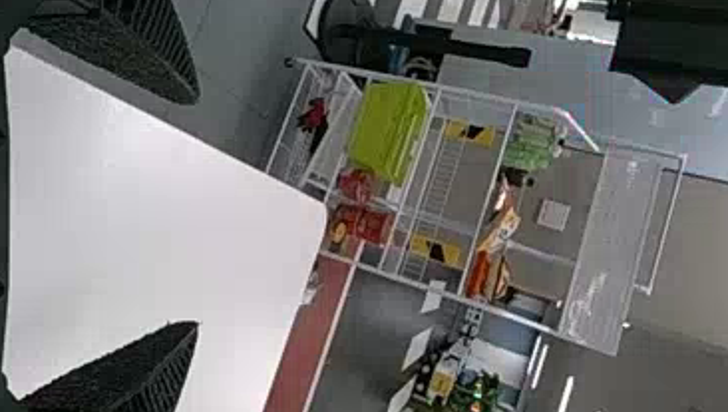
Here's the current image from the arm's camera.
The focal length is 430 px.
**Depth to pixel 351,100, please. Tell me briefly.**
Close to 6.7 feet.

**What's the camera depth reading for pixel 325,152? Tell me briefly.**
6.5 feet or so.

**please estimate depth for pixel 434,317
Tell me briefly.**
I'd estimate 26.5 feet.

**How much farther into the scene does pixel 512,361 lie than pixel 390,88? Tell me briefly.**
25.6 feet behind.

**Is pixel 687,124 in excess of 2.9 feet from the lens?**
Yes.

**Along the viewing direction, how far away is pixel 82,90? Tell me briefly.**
It's roughly 0.8 feet from the lens.

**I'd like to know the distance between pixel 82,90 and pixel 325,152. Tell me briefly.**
5.8 feet

